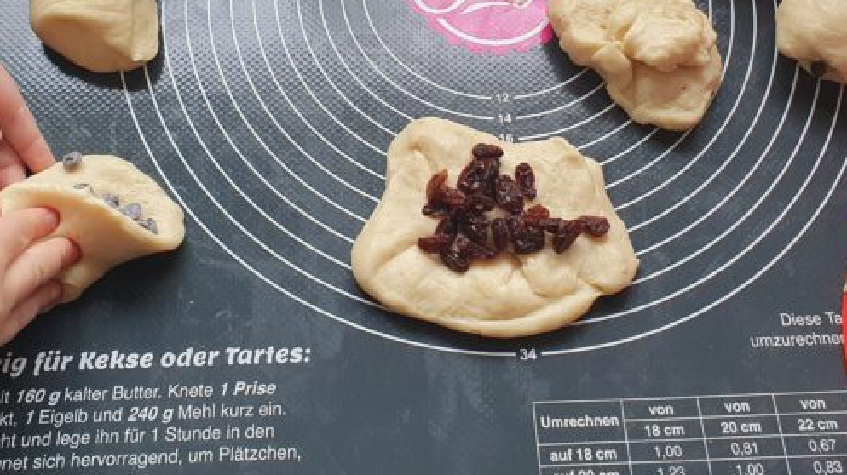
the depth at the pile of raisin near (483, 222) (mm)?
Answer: I'd estimate 537 mm.
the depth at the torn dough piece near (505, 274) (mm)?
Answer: I'd estimate 528 mm.
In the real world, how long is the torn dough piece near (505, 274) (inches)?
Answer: Around 4.4 in, longest side.
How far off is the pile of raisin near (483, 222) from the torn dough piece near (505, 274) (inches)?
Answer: I get 1.0 in.
